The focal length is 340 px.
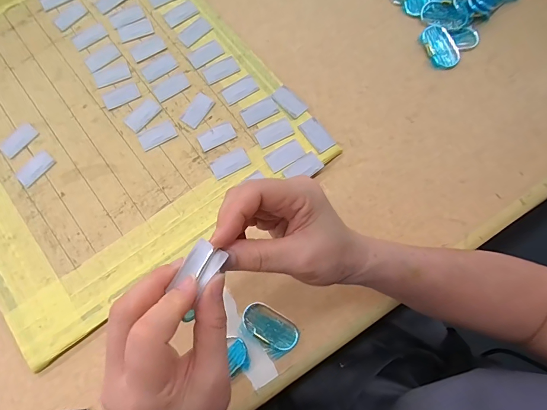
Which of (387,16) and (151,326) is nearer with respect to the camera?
(151,326)

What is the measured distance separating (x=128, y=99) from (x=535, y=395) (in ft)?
1.497

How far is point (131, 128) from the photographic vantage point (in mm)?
383

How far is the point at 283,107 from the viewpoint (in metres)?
0.400

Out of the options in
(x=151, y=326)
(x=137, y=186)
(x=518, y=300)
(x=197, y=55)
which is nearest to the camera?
(x=151, y=326)

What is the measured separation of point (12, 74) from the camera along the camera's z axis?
1.293 ft

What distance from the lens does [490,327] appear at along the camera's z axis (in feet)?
1.045

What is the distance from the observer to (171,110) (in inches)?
15.48

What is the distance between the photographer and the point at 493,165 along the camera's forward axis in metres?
0.403

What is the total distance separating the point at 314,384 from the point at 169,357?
0.930 ft

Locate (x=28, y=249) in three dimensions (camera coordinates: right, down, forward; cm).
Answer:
(-26.0, 4.7, 34.4)

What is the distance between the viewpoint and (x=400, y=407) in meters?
0.280

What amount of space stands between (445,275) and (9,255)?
42.7 cm

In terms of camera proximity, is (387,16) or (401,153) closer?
(401,153)

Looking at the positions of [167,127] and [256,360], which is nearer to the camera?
[256,360]

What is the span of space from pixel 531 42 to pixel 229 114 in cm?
39.1

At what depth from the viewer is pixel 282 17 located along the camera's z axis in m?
0.444

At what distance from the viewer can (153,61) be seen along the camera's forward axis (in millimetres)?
407

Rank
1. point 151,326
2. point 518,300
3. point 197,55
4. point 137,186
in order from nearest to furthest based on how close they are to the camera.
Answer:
point 151,326 → point 518,300 → point 137,186 → point 197,55

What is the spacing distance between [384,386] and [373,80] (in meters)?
0.357

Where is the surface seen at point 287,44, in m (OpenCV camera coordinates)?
(0.017, -0.204, 0.434)

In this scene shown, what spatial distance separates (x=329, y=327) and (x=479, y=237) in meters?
0.185

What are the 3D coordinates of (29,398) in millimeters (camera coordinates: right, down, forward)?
(-237, 188, 314)
